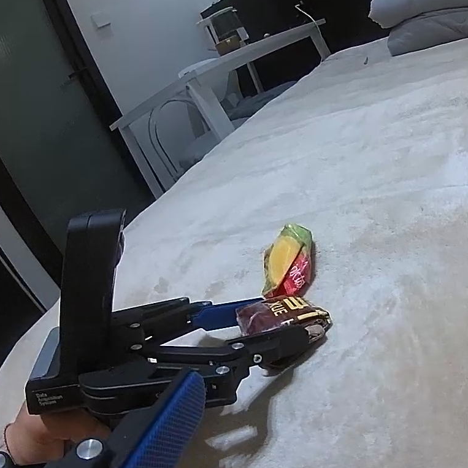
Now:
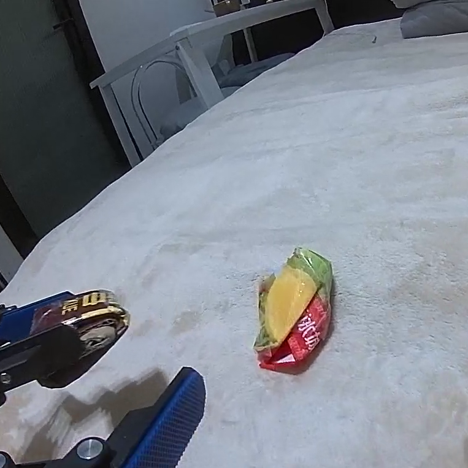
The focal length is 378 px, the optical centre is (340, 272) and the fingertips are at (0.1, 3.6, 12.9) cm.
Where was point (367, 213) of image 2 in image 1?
[342, 200]
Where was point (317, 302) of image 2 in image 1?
[301, 256]
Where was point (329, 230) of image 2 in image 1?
[313, 214]
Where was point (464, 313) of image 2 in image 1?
[400, 250]
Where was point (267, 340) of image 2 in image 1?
[270, 286]
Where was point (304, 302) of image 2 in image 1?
[292, 257]
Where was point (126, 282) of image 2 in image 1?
[168, 272]
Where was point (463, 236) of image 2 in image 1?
[402, 202]
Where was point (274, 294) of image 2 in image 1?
[273, 256]
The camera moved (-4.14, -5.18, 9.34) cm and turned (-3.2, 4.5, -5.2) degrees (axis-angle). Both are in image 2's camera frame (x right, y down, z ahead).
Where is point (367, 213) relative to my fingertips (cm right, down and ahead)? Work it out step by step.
Same point in image 1: (342, 200)
Lens distortion: small
Corrected for the turn = (342, 200) rotated by (3.2, -4.5, 5.2) degrees = (320, 177)
Parallax in x = 320 - 367 = -47 px
Pixels from centre = 320 - 340 = -20 px
Depth = (focal length * move right - pixels from centre * move ahead) / parallax = (378 * (-4.14) - (-20) * 9.34) / (-47) = (-1564.92 - (-186.8)) / (-47) = -1378.12 / (-47) = 29.3 cm
Right of the camera = (x - centre x) * depth / focal length = (367 - 340) * 29.3 / 378 = 2.1 cm
Down from the camera = (y - centre y) * depth / focal length = (213 - 272) * 29.3 / 378 = -4.6 cm
From the fingertips = (right, down, depth) - fingertips = (2.1, -4.6, 29.3) - (0.1, 3.6, 12.9) = (2.0, -8.2, 16.4) cm
Is that point where the fingertips would close? no
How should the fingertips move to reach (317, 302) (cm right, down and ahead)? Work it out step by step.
Same point in image 1: (301, 256)
Lens distortion: small
Corrected for the turn = (301, 256) rotated by (3.2, -4.5, 5.2) degrees = (273, 230)
Parallax in y = 230 - 302 = -72 px
Pixels from centre = 230 - 272 = -42 px
Depth = (focal length * move down - pixels from centre * move ahead) / parallax = (378 * (-5.18) - (-42) * 9.34) / (-72) = (-1958.04 - (-392.28)) / (-72) = -1565.76 / (-72) = 21.7 cm
Right of the camera = (x - centre x) * depth / focal length = (317 - 340) * 21.7 / 378 = -1.3 cm
Down from the camera = (y - centre y) * depth / focal length = (302 - 272) * 21.7 / 378 = 1.7 cm
From the fingertips = (right, down, depth) - fingertips = (-1.3, 1.7, 21.7) - (0.1, 3.6, 12.9) = (-1.4, -1.9, 8.8) cm
Is that point where the fingertips would close? no
